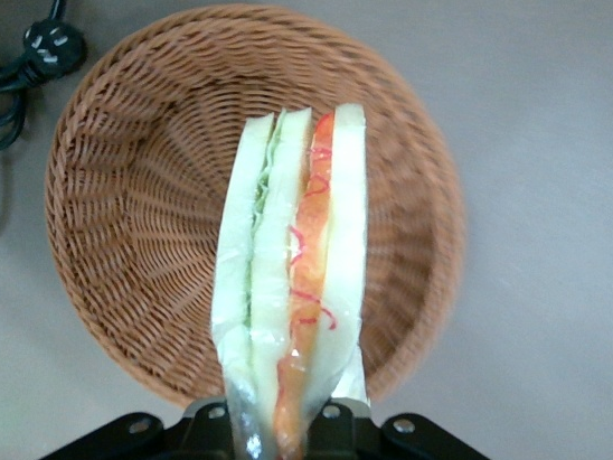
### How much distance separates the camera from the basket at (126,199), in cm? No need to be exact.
Approximately 35 centimetres.

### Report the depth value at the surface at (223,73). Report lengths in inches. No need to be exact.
Approximately 12 inches.

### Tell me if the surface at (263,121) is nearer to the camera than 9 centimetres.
No.

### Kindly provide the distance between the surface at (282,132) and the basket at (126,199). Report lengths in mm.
Approximately 239 millimetres.

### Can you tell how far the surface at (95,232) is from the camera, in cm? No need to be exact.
Approximately 34 centimetres.

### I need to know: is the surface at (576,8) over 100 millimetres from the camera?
Yes.

